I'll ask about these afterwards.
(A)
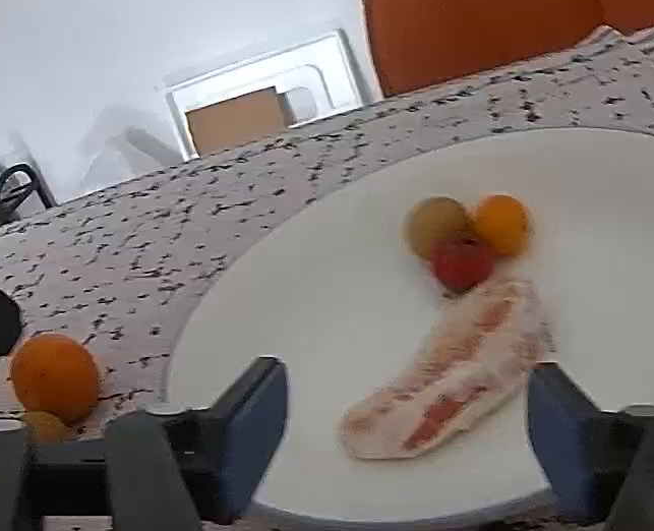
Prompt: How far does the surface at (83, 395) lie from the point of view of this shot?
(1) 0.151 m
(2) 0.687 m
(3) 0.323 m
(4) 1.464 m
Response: 3

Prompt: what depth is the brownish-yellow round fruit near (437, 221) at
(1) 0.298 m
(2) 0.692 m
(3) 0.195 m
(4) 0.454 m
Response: 1

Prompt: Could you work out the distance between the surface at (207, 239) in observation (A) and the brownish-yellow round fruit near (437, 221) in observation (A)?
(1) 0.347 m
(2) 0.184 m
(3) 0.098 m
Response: 2

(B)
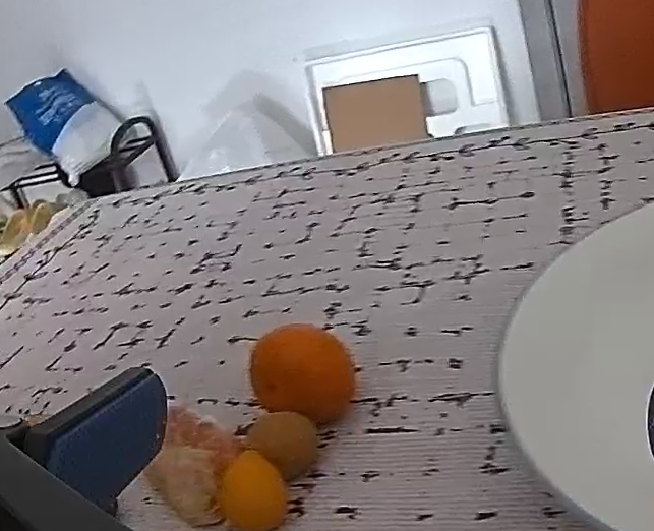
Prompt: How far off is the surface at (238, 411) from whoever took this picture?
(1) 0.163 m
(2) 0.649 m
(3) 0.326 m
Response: 3

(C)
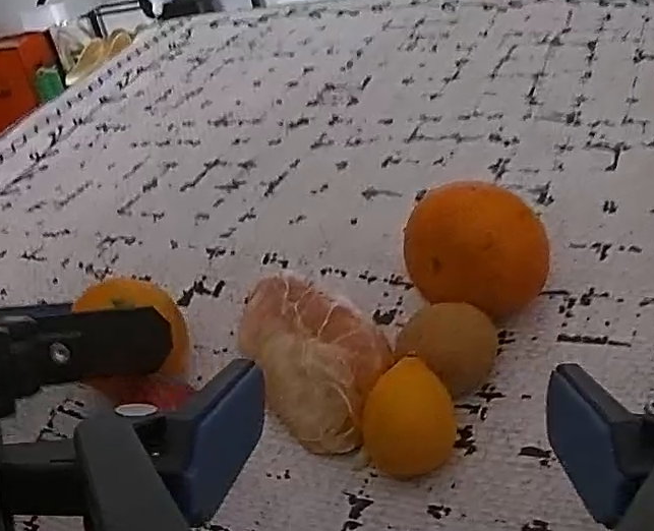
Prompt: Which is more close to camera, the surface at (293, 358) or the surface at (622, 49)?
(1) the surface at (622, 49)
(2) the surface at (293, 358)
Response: 2

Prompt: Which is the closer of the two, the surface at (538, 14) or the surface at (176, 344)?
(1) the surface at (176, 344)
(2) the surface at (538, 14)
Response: 1

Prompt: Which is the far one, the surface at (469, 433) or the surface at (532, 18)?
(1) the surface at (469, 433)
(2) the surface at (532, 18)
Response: 2

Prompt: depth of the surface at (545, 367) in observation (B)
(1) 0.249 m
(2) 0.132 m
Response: 1

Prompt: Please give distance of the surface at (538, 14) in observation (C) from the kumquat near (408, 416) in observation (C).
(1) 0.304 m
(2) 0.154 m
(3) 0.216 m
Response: 1

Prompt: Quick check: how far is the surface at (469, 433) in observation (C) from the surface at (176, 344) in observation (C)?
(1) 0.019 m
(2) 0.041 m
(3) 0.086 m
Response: 3

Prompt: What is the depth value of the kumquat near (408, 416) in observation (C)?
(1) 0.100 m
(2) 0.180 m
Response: 2

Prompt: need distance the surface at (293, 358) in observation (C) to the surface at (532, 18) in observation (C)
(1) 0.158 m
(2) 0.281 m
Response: 2

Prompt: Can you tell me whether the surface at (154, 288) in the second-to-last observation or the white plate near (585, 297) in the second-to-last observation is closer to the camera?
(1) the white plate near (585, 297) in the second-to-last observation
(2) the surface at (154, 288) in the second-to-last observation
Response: 1

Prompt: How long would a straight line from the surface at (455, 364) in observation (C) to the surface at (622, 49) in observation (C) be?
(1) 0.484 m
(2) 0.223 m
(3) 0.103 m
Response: 2

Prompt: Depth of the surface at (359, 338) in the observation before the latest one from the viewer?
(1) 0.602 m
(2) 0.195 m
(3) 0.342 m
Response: 3

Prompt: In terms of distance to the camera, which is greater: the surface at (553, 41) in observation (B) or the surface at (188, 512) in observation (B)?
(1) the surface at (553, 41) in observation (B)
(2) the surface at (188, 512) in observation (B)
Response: 1

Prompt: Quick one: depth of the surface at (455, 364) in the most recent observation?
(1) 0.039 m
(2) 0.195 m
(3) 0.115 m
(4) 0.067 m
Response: 2

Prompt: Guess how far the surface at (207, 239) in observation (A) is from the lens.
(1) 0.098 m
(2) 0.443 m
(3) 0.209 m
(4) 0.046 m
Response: 2

